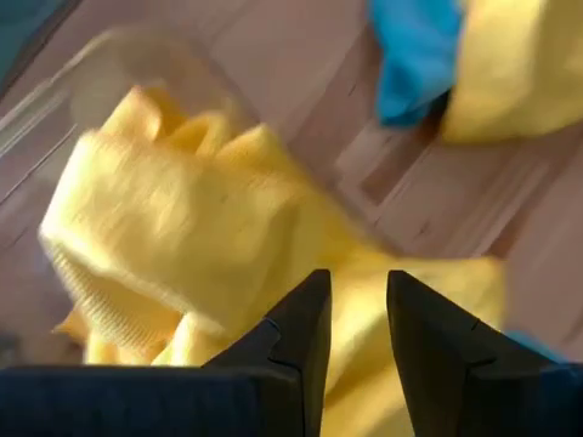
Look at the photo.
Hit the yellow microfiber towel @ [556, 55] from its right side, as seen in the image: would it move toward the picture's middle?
Yes

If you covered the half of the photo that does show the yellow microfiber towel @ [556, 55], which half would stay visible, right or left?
Left

